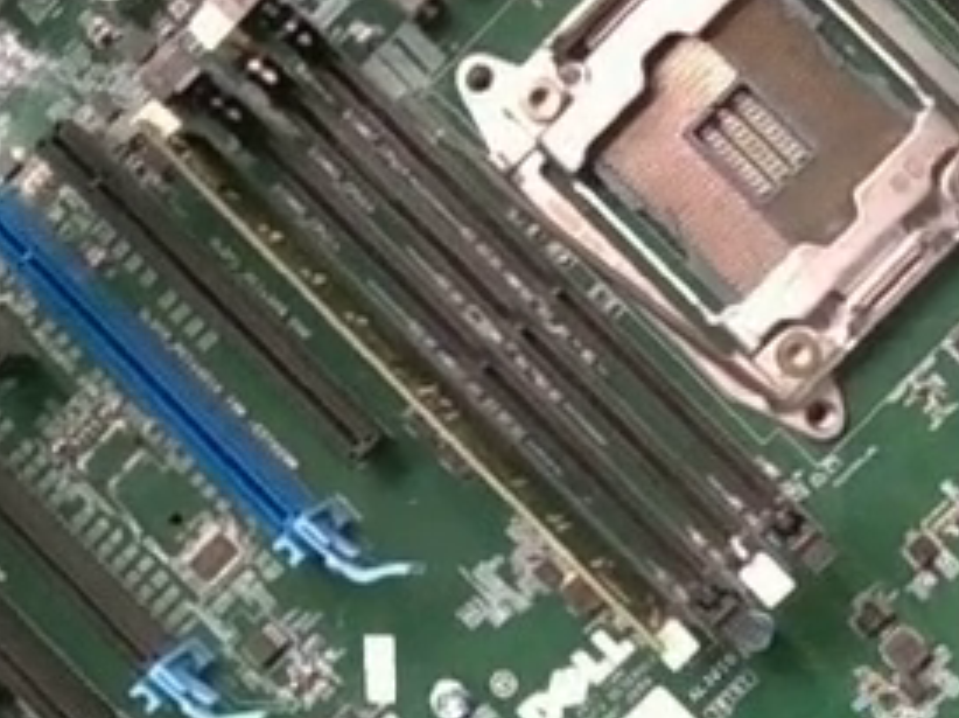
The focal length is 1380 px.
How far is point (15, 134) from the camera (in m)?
0.28
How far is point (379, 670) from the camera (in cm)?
27.9
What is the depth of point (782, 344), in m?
0.26
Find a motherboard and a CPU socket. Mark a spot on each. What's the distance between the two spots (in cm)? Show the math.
Motherboard: at (505, 309), depth ~ 26.9 cm
CPU socket: at (740, 127), depth ~ 26.8 cm
Offset across the image ~ 5.8 cm
Depth offset = 26.9 - 26.8 = 0.1 cm
Distance = sqrt(offset across the image**2 + depth offset**2) = sqrt(5.8**2 + 0.1**2) = 5.8 cm
